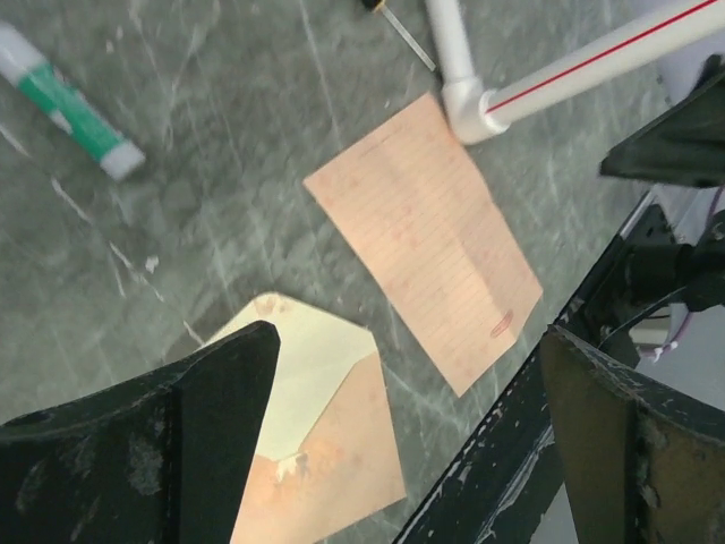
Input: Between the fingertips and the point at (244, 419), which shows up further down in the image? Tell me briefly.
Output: The point at (244, 419) is further down in the image.
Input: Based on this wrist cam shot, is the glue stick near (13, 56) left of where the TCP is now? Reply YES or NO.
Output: YES
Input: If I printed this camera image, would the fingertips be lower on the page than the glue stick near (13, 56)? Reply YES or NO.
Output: YES.
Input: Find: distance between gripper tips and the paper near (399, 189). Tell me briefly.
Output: Close to 23.9 cm.
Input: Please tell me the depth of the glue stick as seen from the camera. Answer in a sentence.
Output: Its depth is about 23.3 cm.
